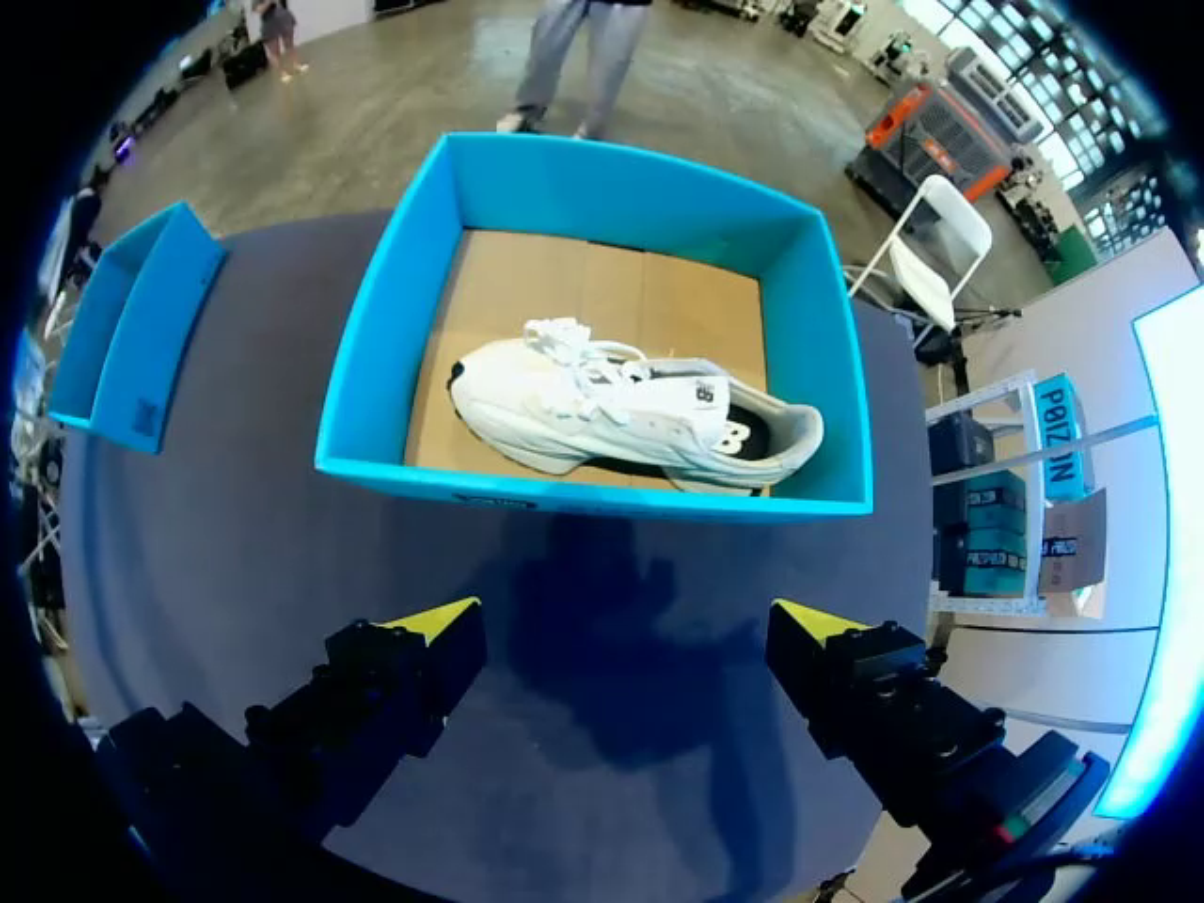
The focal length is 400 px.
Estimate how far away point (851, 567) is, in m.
0.404
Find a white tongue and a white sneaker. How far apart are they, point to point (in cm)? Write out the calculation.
White tongue: at (700, 399), depth ≈ 25.8 cm
White sneaker: at (557, 399), depth ≈ 27.1 cm
Offset in the image plane ≈ 9.7 cm
Depth offset = 27.1 - 25.8 = 1.3 cm
Total distance = √(offset in the image plane² + depth offset²) = √(9.7² + 1.3²) = 9.8 cm
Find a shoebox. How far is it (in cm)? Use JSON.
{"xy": [680, 258], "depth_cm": 41.2}
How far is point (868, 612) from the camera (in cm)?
40.0
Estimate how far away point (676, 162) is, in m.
0.275
